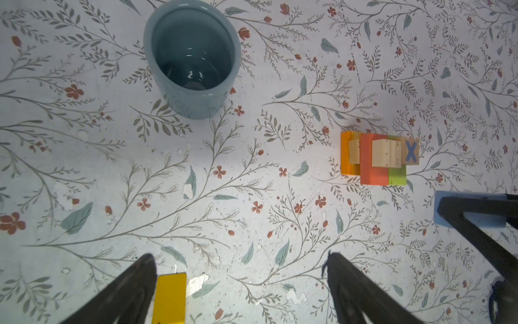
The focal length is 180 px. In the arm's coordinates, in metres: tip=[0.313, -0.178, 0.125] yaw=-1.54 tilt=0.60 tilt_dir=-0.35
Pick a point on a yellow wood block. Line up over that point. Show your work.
Yellow wood block: at (355, 142)
Going straight down, the gripper lands at: (216, 215)
Gap right in the image ≈ 0.181 m
Gap up in the image ≈ 0.084 m
Image right, in the arm's axes = (cos(yaw), sin(yaw)) = (cos(-1.54), sin(-1.54)) = (0.031, -1.000)
Image up, in the arm's axes = (-sin(yaw), cos(yaw)) = (1.000, 0.031)
Move = gap right × image right + gap up × image up = 0.181 × (0.031, -1.000) + 0.084 × (1.000, 0.031) = (0.090, -0.178) m
New position = tip + move = (0.313, -0.178) + (0.090, -0.178) = (0.403, -0.356) m
Length of the move = √(0.090² + (-0.178)²) = 0.199 m
Lined up before moving (within 0.02 m)? 0.199 ≥ 0.02, so no
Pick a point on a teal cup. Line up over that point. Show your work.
Teal cup: at (191, 41)
Going straight down, the gripper lands at: (216, 215)
Gap right in the image ≈ -0.029 m
Gap up in the image ≈ 0.170 m
Image right, in the arm's axes = (cos(yaw), sin(yaw)) = (cos(-1.54), sin(-1.54)) = (0.031, -1.000)
Image up, in the arm's axes = (-sin(yaw), cos(yaw)) = (1.000, 0.031)
Move = gap right × image right + gap up × image up = -0.029 × (0.031, -1.000) + 0.170 × (1.000, 0.031) = (0.169, 0.034) m
New position = tip + move = (0.313, -0.178) + (0.169, 0.034) = (0.482, -0.144) m
Length of the move = √(0.169² + 0.034²) = 0.172 m
Lined up before moving (within 0.02 m)? 0.172 ≥ 0.02, so no
